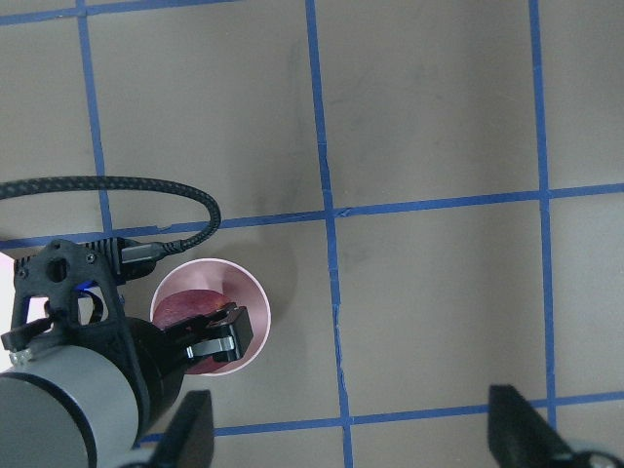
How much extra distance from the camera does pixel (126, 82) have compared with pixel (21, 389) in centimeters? 26.2
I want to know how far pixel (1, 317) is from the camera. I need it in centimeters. 50.1
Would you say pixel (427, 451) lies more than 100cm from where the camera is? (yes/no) No
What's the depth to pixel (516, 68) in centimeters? 48.2
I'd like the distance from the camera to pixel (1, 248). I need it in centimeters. 49.8
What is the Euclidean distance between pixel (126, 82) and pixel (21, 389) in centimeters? 35.9
